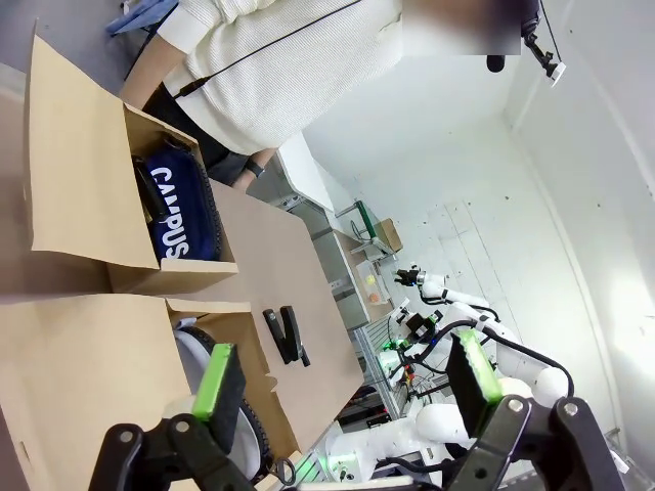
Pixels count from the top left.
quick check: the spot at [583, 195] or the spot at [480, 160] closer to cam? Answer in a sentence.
In the comparison between the spot at [583, 195] and the spot at [480, 160], the closer to the camera is the spot at [583, 195].
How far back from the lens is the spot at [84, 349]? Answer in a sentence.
From the lens, the spot at [84, 349] is about 0.26 metres away.
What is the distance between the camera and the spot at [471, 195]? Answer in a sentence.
The distance from the camera to the spot at [471, 195] is 3.50 metres.
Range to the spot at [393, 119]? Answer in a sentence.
The distance from the camera to the spot at [393, 119] is 3.12 metres.
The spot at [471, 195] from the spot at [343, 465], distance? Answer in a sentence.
Measured in 3D, the distance from the spot at [471, 195] to the spot at [343, 465] is 3.15 metres.
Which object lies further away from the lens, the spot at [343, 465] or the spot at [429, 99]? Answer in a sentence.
Checking the spot at [343, 465] against the spot at [429, 99], the farther from the camera turns out to be the spot at [429, 99].
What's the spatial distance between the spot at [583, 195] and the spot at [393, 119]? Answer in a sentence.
The vector from the spot at [583, 195] to the spot at [393, 119] has a length of 1.85 metres.
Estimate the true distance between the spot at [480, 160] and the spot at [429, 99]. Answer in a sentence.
The estimated distance from the spot at [429, 99] to the spot at [480, 160] is 0.95 metres.
